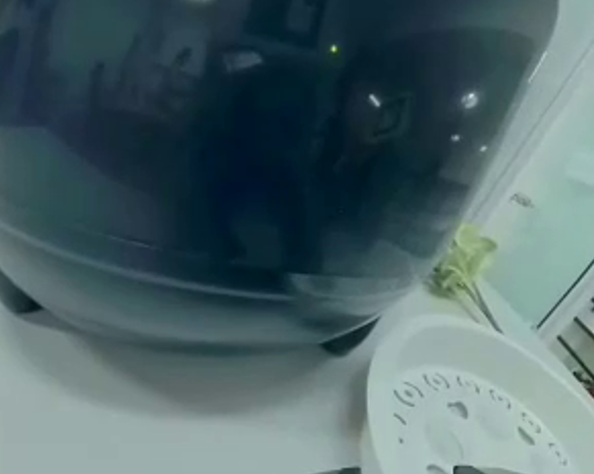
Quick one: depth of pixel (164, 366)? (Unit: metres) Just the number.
0.148
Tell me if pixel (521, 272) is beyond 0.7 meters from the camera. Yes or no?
Yes
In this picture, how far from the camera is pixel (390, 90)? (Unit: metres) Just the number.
0.083
